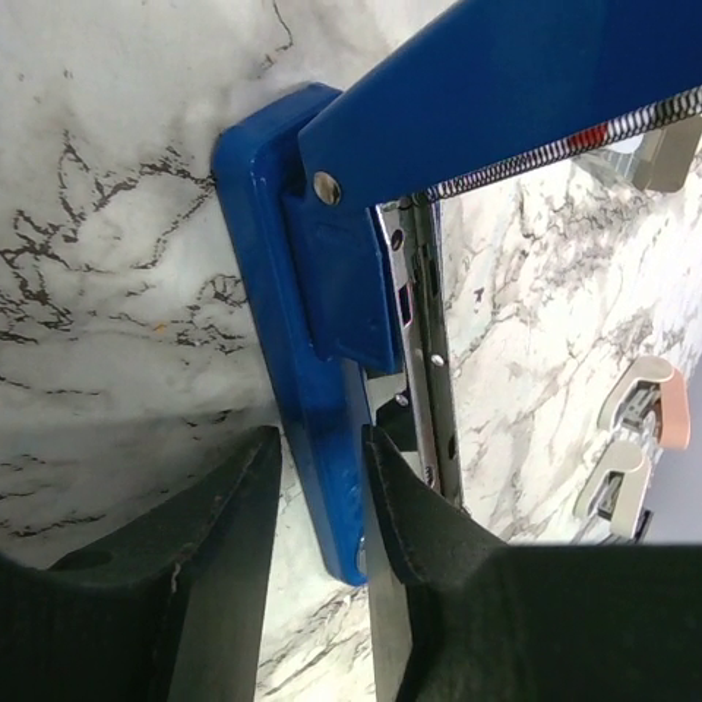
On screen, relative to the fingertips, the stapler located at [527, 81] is higher.
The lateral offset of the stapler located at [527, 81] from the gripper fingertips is 28 millimetres to the right.
